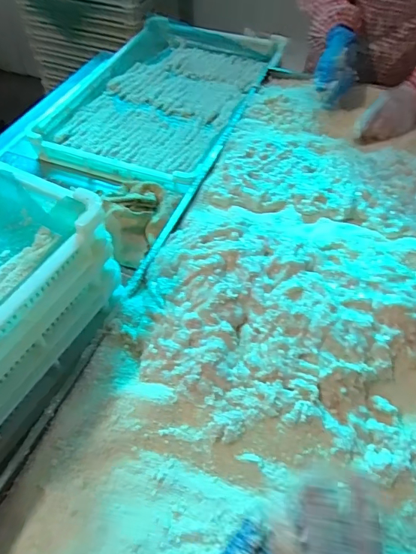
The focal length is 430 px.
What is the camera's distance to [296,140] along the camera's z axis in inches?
31.97

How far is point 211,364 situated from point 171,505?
15.9 cm

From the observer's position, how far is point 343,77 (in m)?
0.827

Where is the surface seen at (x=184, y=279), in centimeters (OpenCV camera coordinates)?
(-3.2, 0.4, 59.4)

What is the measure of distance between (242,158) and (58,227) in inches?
15.35

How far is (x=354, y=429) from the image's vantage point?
1.613 feet

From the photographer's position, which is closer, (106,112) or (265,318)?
(265,318)

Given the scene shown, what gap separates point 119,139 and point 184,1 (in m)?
1.447

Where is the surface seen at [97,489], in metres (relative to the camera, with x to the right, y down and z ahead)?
(-0.124, 0.239, 0.486)

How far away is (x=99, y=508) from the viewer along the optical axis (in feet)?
1.513

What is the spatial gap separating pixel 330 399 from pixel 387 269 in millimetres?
192

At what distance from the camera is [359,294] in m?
0.554

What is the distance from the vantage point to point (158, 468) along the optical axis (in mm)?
495

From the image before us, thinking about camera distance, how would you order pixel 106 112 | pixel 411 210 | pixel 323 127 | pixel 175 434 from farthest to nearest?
pixel 106 112, pixel 323 127, pixel 411 210, pixel 175 434

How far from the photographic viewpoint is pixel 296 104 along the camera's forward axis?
34.05 inches

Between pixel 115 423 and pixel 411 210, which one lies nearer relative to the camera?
pixel 115 423

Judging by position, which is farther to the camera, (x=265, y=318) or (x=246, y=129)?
(x=246, y=129)

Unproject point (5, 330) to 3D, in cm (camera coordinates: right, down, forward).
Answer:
(-20.6, 5.5, 44.1)

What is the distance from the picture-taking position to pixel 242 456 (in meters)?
0.495

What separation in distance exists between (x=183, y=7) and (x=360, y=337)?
2.005 meters

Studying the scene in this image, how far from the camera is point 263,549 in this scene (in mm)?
319

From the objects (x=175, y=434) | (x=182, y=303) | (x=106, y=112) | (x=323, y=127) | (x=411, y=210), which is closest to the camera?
(x=175, y=434)

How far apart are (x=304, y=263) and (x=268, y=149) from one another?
277 millimetres
